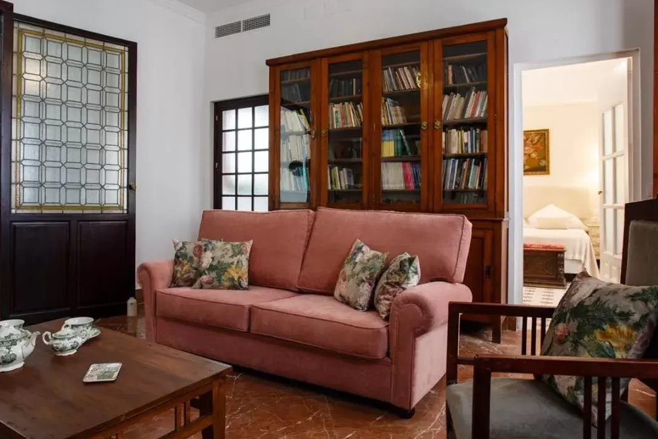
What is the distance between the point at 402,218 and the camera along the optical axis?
110 inches

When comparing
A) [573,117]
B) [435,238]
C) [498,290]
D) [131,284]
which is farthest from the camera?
[573,117]

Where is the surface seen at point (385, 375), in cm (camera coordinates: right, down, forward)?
(26, 73, 219)

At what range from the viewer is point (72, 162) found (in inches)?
149

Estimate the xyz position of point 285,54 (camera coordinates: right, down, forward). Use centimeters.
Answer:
(-44, -164, 448)

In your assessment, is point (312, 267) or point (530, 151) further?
point (530, 151)

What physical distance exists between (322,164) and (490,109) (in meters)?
1.37

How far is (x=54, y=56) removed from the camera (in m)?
3.62

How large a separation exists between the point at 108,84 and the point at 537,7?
360 centimetres

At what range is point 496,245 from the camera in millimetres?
3226

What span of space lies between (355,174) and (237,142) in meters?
1.69

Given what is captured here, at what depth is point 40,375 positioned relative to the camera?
1.50 m

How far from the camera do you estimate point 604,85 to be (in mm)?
5013

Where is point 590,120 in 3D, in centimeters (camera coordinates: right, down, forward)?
(409, -157, 746)

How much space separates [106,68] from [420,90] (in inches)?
109

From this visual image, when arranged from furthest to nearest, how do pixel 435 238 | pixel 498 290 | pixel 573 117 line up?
pixel 573 117, pixel 498 290, pixel 435 238

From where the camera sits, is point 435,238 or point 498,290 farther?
point 498,290

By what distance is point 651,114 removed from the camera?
3203mm

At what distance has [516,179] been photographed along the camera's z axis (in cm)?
361

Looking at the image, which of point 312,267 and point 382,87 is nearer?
point 312,267

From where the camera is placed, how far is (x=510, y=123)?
357 cm

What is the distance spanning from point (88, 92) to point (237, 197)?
1.75m

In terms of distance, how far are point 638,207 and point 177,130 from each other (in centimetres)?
417
